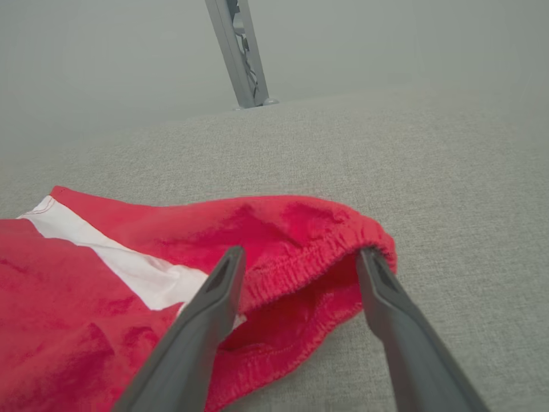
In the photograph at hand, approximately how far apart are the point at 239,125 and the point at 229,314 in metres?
0.271

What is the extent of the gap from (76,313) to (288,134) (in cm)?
21.9

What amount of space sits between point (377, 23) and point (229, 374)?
0.606 metres

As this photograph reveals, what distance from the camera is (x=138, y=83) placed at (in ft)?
1.983

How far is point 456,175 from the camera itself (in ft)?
0.655

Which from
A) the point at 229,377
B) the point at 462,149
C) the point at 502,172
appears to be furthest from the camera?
the point at 462,149

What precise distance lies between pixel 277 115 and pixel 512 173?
22.8 centimetres

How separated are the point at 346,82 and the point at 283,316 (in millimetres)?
575

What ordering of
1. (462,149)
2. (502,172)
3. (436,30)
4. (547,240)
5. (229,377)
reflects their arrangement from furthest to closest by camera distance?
(436,30) → (462,149) → (502,172) → (547,240) → (229,377)

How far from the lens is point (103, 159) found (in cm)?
31.8

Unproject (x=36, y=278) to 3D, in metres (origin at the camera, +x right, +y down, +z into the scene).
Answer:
(-0.135, 0.041, 0.164)

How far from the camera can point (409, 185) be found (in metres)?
0.201

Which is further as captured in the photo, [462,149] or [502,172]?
[462,149]

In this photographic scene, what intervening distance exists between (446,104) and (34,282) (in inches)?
13.98

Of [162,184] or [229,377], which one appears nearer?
[229,377]

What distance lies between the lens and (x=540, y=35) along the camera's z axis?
1.626ft

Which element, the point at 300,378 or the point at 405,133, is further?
the point at 405,133

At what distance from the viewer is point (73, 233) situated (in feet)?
0.714

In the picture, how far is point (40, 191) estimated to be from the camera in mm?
293

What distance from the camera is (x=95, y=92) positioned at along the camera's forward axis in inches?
24.31

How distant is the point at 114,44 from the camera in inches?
22.04

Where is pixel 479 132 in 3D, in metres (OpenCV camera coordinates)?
(0.176, -0.064, 0.231)

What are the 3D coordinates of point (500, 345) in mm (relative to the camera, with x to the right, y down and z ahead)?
(109, 67, 120)
